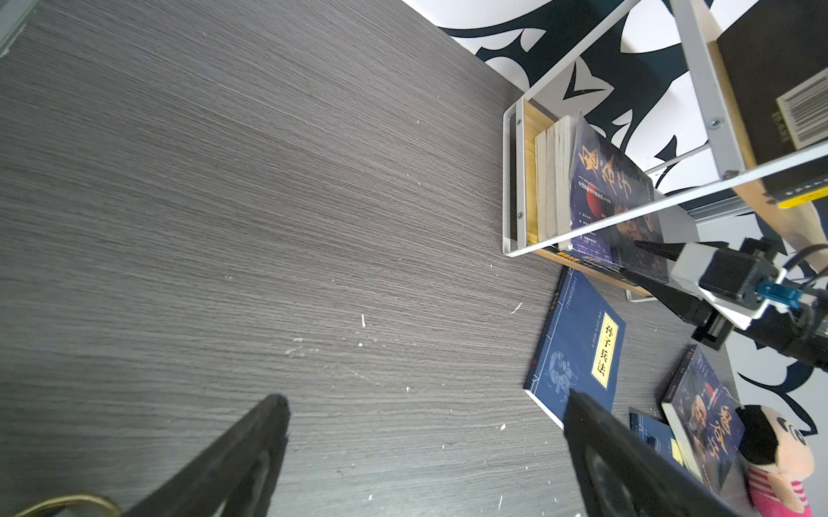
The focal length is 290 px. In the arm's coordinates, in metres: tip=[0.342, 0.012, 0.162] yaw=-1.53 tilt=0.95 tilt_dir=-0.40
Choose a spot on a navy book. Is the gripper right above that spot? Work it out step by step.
Navy book: pixel (610, 187)
Going straight down, the gripper lands at: (320, 385)
Gap right in the picture ≈ 0.297 m
Gap up in the picture ≈ 0.199 m
Picture right, in the arm's axes = (cos(yaw), sin(yaw)) = (cos(-1.53), sin(-1.53)) = (0.041, -0.999)
Picture up, in the arm's axes = (-sin(yaw), cos(yaw)) = (0.999, 0.041)
Move = gap right · picture right + gap up · picture up = 0.297 · (0.041, -0.999) + 0.199 · (0.999, 0.041) = (0.211, -0.289) m
New position = tip + move = (0.342, 0.012) + (0.211, -0.289) = (0.553, -0.277) m
Length of the move = √(0.211² + (-0.289)²) = 0.358 m
Lined up (within 0.02 m)? 0.358 ≥ 0.02, so no
